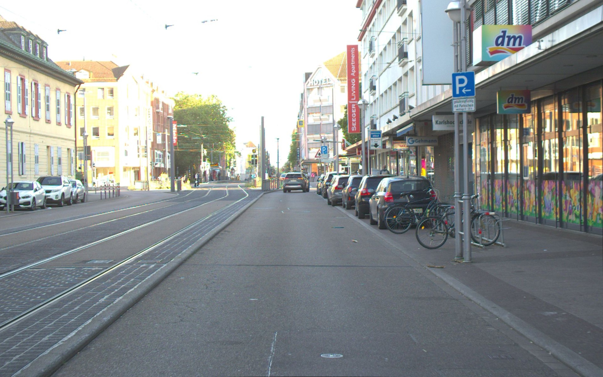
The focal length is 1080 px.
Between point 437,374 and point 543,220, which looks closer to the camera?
point 437,374

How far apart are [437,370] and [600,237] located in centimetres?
1471

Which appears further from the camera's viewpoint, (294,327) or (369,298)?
(369,298)

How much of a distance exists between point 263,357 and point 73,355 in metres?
1.60

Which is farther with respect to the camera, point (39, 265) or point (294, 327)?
point (39, 265)

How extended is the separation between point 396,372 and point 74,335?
122 inches

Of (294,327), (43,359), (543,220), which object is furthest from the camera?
(543,220)

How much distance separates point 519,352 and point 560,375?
3.33 ft

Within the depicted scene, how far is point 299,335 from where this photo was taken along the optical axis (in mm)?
10371

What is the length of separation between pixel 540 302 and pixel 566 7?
13725 millimetres

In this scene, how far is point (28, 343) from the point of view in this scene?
30.8ft

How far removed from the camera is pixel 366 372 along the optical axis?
27.8 ft

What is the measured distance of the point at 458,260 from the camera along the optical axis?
19037 millimetres

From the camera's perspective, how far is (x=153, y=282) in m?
14.5

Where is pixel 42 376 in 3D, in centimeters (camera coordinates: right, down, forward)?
(-186, 138, 779)

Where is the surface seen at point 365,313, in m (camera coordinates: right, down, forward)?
(0.75, 1.45, 12.23)

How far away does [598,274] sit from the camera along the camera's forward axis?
16.0 meters

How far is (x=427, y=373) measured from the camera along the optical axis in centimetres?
859

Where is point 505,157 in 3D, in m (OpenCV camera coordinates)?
(6.43, -0.85, 33.57)

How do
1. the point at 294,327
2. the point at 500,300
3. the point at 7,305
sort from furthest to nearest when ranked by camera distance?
the point at 500,300 > the point at 7,305 > the point at 294,327

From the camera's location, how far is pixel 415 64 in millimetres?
57877

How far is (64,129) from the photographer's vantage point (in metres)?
76.3

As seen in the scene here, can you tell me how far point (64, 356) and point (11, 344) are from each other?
1.05m
